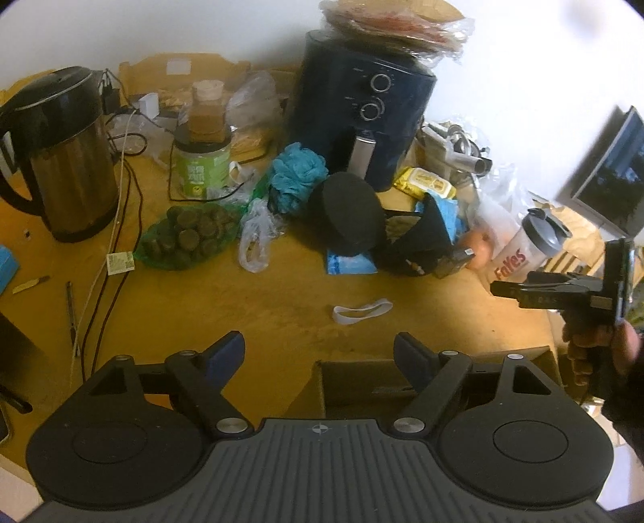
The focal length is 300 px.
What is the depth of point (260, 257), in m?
0.418
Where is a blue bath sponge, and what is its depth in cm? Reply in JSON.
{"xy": [298, 169], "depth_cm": 43.0}
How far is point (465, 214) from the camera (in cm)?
59.5
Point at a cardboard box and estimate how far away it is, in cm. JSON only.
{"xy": [362, 378], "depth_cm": 21.2}
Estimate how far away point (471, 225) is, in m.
0.578
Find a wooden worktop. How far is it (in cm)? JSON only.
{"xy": [250, 305], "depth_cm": 37.8}
